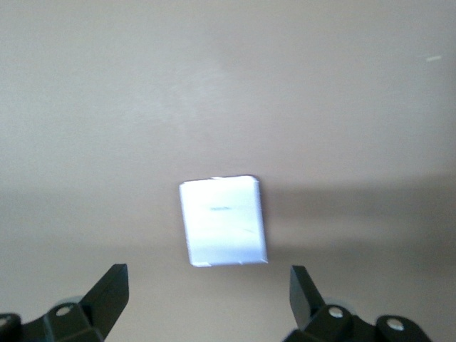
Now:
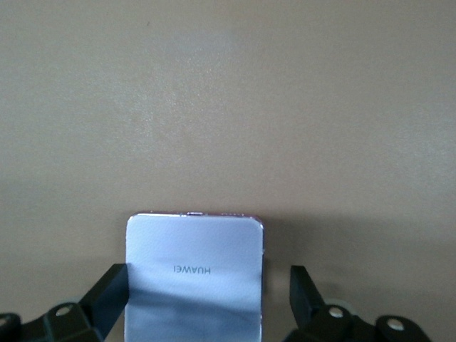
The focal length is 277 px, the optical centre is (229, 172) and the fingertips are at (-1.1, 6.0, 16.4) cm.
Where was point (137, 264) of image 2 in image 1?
[188, 210]
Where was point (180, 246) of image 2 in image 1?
[212, 196]
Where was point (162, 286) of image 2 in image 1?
[204, 220]
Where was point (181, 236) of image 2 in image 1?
[211, 191]
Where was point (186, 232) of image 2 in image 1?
[213, 188]
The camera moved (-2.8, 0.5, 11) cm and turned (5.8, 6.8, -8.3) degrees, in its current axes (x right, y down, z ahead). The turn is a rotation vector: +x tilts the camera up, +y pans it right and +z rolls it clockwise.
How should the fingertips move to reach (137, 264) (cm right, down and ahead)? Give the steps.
Match in image 1: (188, 210)
Lens distortion: small
With the camera's turn undone = (188, 210) rotated by (-5.8, -6.8, 8.3) degrees = (145, 231)
Disparity in y = 231 - 264 = -33 px
Pixels from centre = 231 - 172 = 59 px
Depth = (focal length · move down - pixels from centre · move ahead) / disparity = (277 · 0.5 - 59 · 11) / (-33) = (138.5 - 649) / (-33) = -510.5 / (-33) = 15.5 cm
Right of the camera = (x - centre x) · depth / focal length = (137 - 229) · 15.5 / 277 = -5.1 cm
Down from the camera = (y - centre y) · depth / focal length = (264 - 172) · 15.5 / 277 = 5.1 cm
From the fingertips = (right, down, depth) - fingertips = (-5.1, 5.1, 15.5) - (-1.1, 6.0, 16.4) = (-4.0, -0.9, -0.9) cm
Would the fingertips close on that exact spot? maybe
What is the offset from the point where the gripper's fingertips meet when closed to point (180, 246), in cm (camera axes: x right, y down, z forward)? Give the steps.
Match in image 1: (212, 196)
Lens distortion: small
With the camera's turn undone = (212, 196) rotated by (-5.8, -6.8, 8.3) degrees = (173, 220)
Disparity in y = 220 - 246 = -26 px
Pixels from centre = 220 - 172 = 48 px
Depth = (focal length · move down - pixels from centre · move ahead) / disparity = (277 · 0.5 - 48 · 11) / (-26) = (138.5 - 528) / (-26) = -389.5 / (-26) = 15.0 cm
Right of the camera = (x - centre x) · depth / focal length = (180 - 229) · 15.0 / 277 = -2.7 cm
Down from the camera = (y - centre y) · depth / focal length = (246 - 172) · 15.0 / 277 = 4.0 cm
From the fingertips = (right, down, depth) - fingertips = (-2.7, 4.0, 15.0) - (-1.1, 6.0, 16.4) = (-1.6, -2.0, -1.4) cm
Would the fingertips close on that exact spot? no
